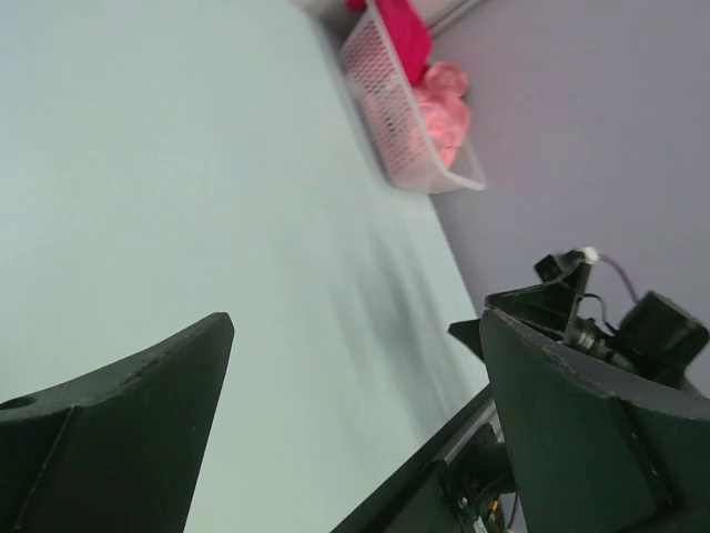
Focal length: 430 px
Which of these two is further from the camera: the surface at (626, 431), the surface at (23, 314)?
=> surface at (23, 314)
How far from the camera would you say the surface at (286, 252) is? In mm, please. Number only.
=> 449
Determine whether the surface at (382, 39) is positioned at a distance of less than 410 mm from the camera.
=> nope
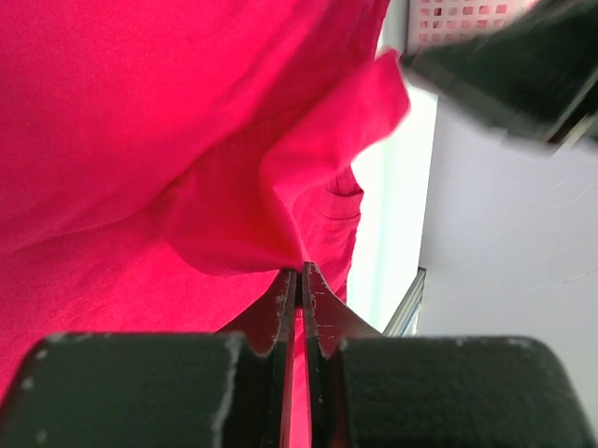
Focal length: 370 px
Which of these two is further from the camera: the surface at (497, 69), the surface at (170, 208)?
=> surface at (497, 69)
How far from the camera would you say the surface at (152, 288) is? In mm, please. Number only.
=> 170
Determine whether the surface at (369, 40) is positioned at a distance of less than 110 mm from the camera.
=> nope
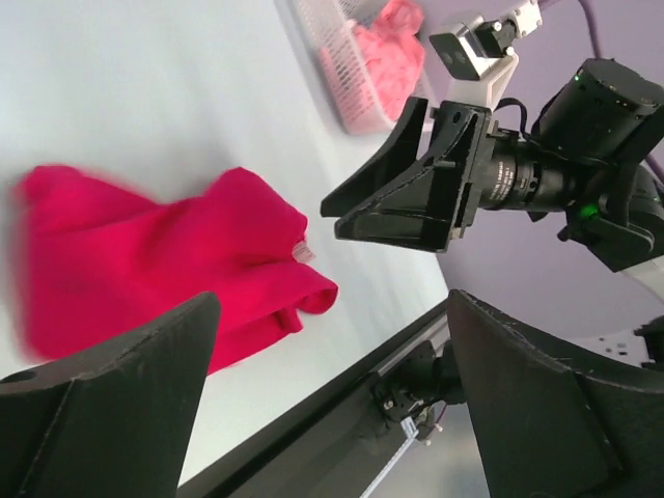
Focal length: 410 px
Which of these two is further from the camera: the surface at (559, 142), the surface at (325, 56)?
=> surface at (325, 56)
How far from the camera would you say the surface at (323, 271) is? In mm, please. Number only.
=> 605
Determine whether the surface at (487, 171) is positioned at a distance of less than 100 mm from the camera.
=> nope
